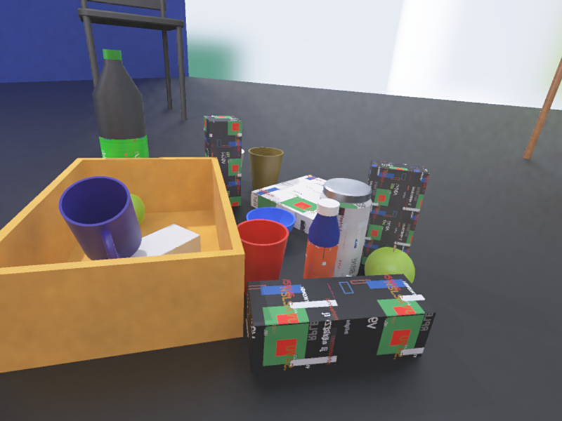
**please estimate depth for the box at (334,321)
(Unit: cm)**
34.0 cm.

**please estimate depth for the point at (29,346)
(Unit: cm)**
33.1 cm.

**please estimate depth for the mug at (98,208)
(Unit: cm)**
45.2 cm.

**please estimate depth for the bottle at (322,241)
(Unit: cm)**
43.8 cm.

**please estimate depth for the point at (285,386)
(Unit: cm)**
34.2 cm.

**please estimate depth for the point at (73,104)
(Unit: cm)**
192.0 cm.

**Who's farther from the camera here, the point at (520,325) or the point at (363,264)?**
The point at (363,264).

